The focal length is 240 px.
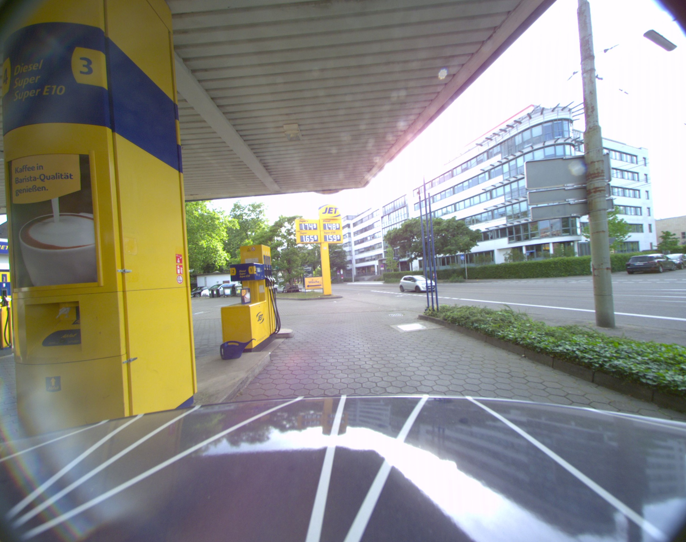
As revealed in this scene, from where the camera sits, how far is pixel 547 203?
6.23 metres

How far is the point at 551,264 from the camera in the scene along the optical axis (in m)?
24.2

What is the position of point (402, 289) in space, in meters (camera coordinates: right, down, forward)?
(5.38, 1.62, 21.65)

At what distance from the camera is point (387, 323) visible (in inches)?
343

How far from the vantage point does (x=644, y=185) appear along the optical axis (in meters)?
44.6

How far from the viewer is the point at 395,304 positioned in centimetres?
1425

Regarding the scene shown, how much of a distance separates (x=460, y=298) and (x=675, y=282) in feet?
42.8

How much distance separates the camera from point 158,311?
2.38 m

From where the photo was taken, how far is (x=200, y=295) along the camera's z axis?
30.1 m

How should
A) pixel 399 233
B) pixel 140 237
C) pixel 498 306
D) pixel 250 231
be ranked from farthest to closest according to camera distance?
pixel 250 231
pixel 399 233
pixel 498 306
pixel 140 237

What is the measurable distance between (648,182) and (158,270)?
7485cm

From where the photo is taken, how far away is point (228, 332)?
460cm

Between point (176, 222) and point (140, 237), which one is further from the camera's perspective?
point (176, 222)

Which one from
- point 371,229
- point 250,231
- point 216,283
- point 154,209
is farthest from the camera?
point 371,229

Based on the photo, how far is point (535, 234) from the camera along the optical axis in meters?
38.1

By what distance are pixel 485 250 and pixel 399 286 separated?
24496mm

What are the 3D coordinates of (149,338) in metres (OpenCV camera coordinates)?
(-1.79, 0.62, 2.25)

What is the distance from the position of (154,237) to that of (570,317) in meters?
11.5

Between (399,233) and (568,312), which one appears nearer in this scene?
(568,312)

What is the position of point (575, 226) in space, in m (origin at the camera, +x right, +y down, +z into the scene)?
(29.69, -5.70, 30.83)

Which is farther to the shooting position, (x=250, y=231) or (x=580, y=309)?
(x=250, y=231)

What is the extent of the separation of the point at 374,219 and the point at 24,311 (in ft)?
233

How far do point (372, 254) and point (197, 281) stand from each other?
158ft
